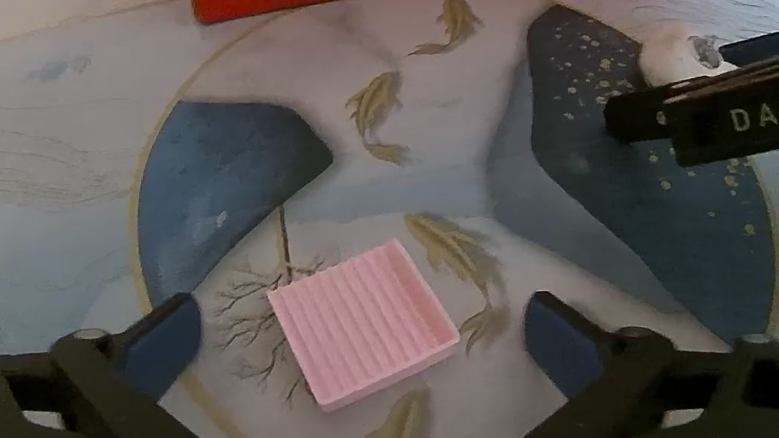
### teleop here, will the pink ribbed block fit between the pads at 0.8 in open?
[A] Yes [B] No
B

